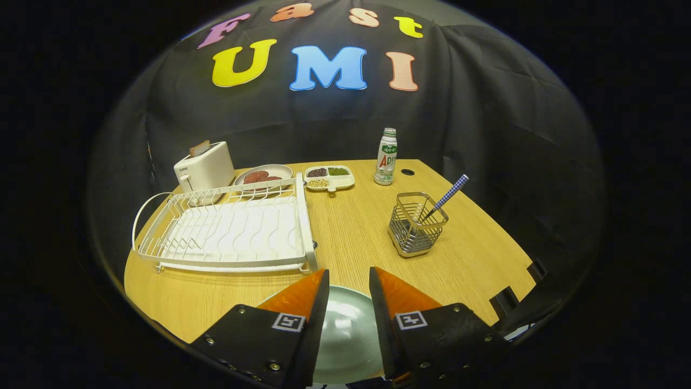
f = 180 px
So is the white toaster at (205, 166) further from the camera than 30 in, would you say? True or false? false
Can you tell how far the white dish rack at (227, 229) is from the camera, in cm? It's about 33.1 cm away.
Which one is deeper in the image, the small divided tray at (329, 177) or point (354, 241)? The small divided tray at (329, 177) is more distant.
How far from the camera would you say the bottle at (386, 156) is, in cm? About 50.0 cm.
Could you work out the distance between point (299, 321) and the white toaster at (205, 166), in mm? Best guess: 506 mm.
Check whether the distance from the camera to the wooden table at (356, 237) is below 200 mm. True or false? false
